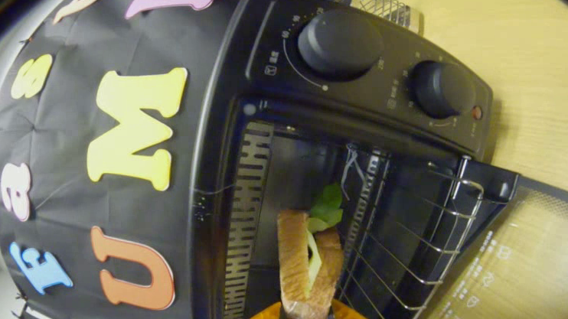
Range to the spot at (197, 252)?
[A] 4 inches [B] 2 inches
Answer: A
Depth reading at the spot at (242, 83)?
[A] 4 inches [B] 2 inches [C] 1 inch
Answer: A
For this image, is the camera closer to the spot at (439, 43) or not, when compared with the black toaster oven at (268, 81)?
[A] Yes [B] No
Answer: B
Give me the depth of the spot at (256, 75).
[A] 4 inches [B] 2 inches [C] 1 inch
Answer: A
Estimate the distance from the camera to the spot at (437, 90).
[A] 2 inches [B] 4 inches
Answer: B
